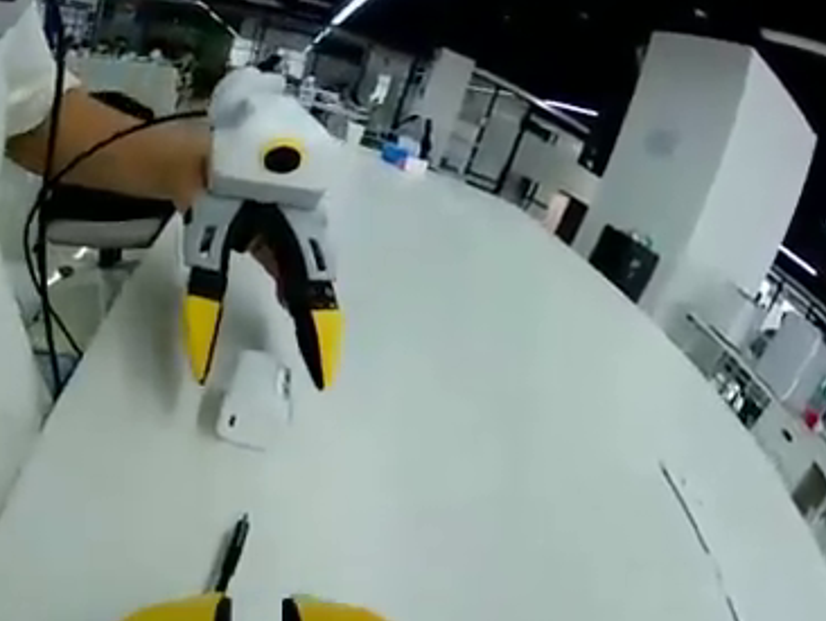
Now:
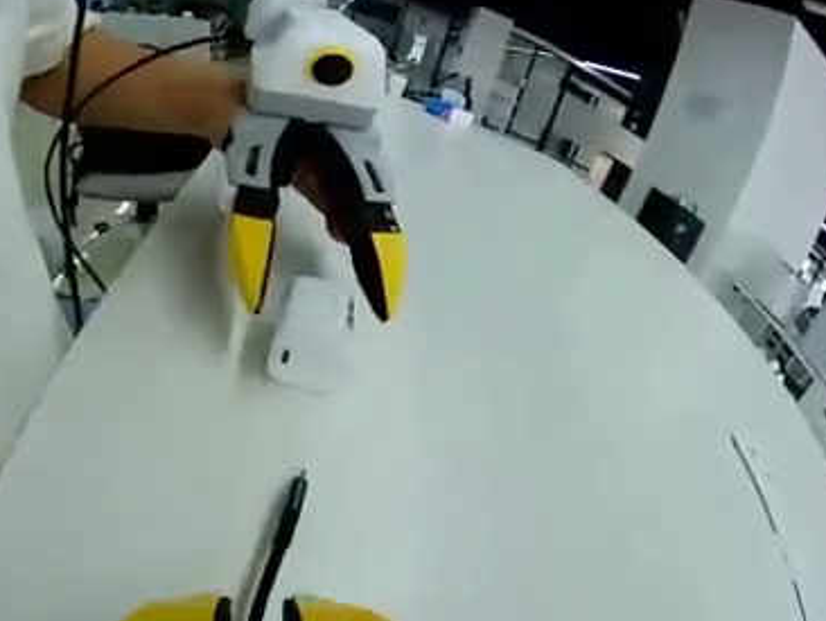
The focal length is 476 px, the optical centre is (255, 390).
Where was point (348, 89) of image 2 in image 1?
[297, 175]
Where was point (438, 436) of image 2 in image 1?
[366, 484]
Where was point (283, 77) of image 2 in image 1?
[239, 164]
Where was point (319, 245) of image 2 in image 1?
[267, 312]
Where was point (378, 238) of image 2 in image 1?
[317, 315]
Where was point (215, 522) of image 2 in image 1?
[172, 558]
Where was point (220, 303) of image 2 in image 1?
[172, 374]
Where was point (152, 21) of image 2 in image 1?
[122, 66]
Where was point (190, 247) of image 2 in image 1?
[151, 319]
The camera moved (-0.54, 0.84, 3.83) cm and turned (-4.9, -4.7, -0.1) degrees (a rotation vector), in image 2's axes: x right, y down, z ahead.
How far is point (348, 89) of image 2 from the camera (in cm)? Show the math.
Same point in image 1: (297, 175)
Lens distortion: too large to triangulate
Estimated depth ≈ 21.7 cm
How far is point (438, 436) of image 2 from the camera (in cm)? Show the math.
Same point in image 1: (366, 484)
Lens distortion: too large to triangulate
Estimated depth ≈ 22.1 cm
